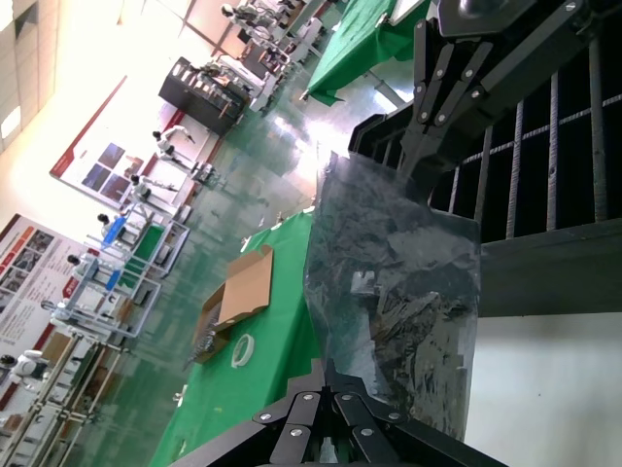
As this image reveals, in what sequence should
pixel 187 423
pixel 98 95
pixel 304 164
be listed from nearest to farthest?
1. pixel 187 423
2. pixel 304 164
3. pixel 98 95

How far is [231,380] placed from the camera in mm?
1026

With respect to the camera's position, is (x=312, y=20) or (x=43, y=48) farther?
(x=43, y=48)

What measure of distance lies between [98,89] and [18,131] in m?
1.590

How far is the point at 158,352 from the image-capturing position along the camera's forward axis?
478.5 cm

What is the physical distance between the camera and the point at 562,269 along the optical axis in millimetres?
334

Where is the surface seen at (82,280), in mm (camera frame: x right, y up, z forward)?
(-3415, -738, 5707)

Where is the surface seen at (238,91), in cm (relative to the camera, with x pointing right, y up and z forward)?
(-130.4, 260.7, 710.2)

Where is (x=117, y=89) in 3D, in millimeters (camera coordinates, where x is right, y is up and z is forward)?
(-3822, 2829, 7552)

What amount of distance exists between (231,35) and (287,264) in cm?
712.8

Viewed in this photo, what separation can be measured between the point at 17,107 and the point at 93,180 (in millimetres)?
1628

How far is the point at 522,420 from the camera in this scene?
403 mm

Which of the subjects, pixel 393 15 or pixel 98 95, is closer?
pixel 393 15

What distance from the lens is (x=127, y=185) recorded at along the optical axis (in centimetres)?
725.3

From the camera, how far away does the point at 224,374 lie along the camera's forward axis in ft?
3.545

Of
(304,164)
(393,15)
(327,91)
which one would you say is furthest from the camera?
(304,164)

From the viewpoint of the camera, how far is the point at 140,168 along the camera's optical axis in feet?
24.293

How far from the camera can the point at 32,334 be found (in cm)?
620.8

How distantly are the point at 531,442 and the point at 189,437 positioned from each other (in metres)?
0.955

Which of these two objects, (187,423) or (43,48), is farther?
(43,48)

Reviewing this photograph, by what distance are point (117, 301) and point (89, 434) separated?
1.926 m

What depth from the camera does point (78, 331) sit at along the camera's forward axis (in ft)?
18.829

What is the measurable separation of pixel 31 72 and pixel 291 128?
4.787m
